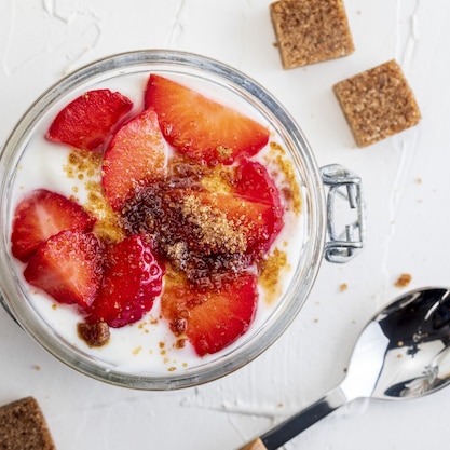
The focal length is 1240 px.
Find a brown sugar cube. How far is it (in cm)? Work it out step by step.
Location: (378, 104)
Edges: (342, 108), (413, 98)
Size in the image = √((413 − 342)² + (108 − 98)²) = 72 px
Real size ≈ 2.2 cm
Depth = focal length × real size ÷ size in the image = 1240 × 2.2 ÷ 72 = 37.9 cm
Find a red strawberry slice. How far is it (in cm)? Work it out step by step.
Location: (202, 123)
Edges: (145, 93), (257, 151)
Size in the image = √((257 − 145)² + (151 − 93)²) = 126 px
Real size ≈ 3.3 cm
Depth = focal length × real size ÷ size in the image = 1240 × 3.3 ÷ 126 = 32.5 cm
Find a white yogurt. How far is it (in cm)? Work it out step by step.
Location: (152, 329)
Edges: (109, 81), (176, 370)
Size in the image = √((176 − 109)² + (370 − 81)²) = 297 px
Real size ≈ 7.7 cm
Depth = focal length × real size ÷ size in the image = 1240 × 7.7 ÷ 297 = 32.1 cm
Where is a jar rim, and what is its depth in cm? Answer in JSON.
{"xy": [4, 195], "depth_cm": 32.7}
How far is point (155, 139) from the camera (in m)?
0.32
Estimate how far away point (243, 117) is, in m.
0.33
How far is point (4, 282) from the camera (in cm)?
32.9
